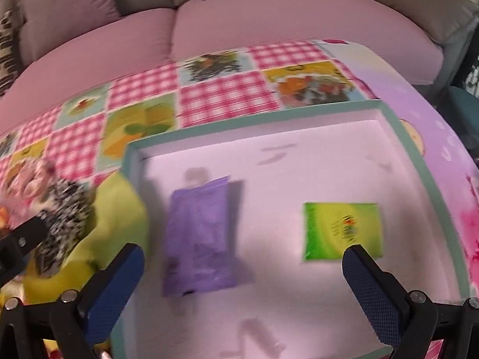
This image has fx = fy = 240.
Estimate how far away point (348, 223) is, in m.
0.166
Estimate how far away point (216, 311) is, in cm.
16.6
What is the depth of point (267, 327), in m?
0.156
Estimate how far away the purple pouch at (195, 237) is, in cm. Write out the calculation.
Actual span ≈ 5.4 cm
Edge pixels: (164, 241), (229, 233)
Span in the image = √((229 − 164)² + (241 − 233)²) = 65 px
Depth = focal length × actual span ÷ span in the image = 240 × 5.4 ÷ 65 = 19.9 cm
